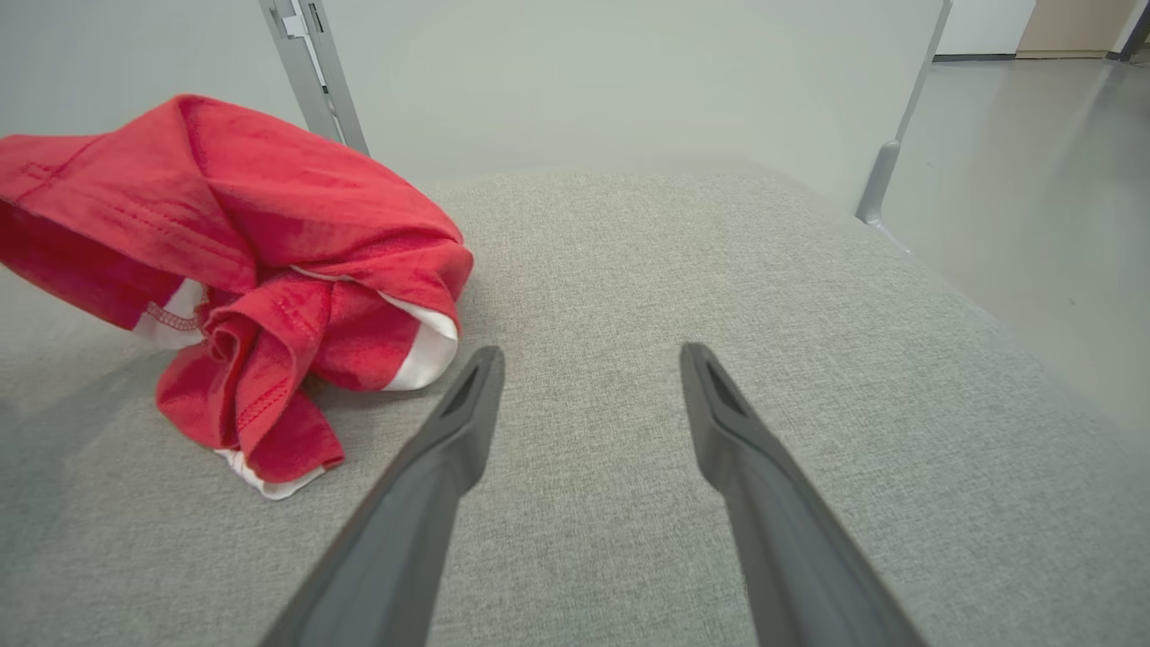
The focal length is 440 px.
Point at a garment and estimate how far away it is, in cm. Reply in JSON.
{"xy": [225, 226], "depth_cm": 15.9}
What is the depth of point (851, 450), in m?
0.189
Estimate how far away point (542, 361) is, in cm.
22.4
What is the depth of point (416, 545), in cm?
6.5
